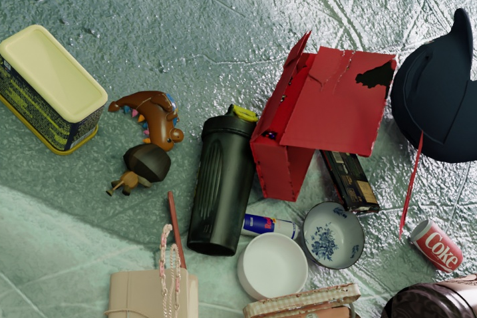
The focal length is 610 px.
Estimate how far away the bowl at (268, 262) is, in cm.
91.8
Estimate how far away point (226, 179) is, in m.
0.852
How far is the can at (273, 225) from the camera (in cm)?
94.6
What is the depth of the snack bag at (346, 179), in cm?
103.3
